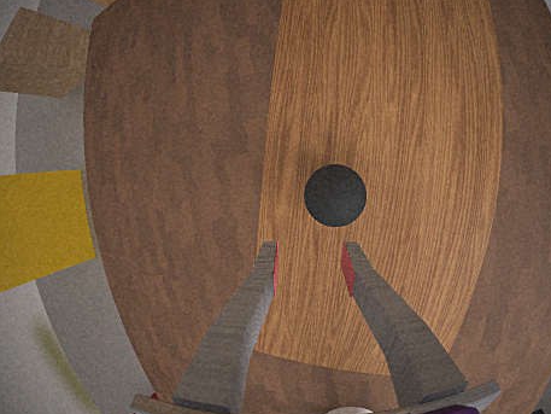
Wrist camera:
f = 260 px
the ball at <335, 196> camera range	7.7 inches
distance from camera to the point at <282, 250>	10.9 inches
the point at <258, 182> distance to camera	10.8 inches
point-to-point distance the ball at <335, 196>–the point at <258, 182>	4.1 inches
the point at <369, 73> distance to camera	8.8 inches
